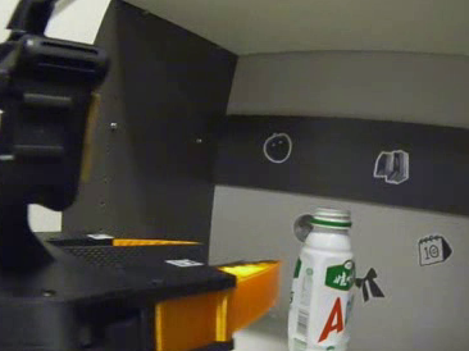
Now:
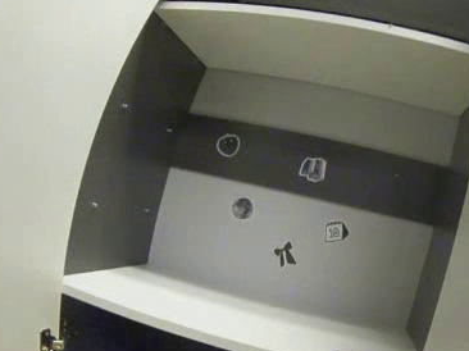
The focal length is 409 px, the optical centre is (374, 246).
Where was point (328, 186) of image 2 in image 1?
[416, 188]
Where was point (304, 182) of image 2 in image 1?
[382, 186]
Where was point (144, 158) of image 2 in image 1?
[172, 176]
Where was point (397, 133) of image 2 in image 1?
out of view
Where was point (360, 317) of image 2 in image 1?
out of view
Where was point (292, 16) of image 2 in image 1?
out of view
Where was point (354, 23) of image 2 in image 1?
out of view
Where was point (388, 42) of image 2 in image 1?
out of view
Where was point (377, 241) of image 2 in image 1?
out of view
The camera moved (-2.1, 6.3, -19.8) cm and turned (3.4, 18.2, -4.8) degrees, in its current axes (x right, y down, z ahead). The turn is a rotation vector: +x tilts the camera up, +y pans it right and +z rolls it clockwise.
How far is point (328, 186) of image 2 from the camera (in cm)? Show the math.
In image 1: (416, 188)
Lens distortion: too large to triangulate
Depth ~ 67.0 cm
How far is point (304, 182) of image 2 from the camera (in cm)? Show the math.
In image 1: (382, 186)
Lens distortion: too large to triangulate
Depth ~ 66.8 cm
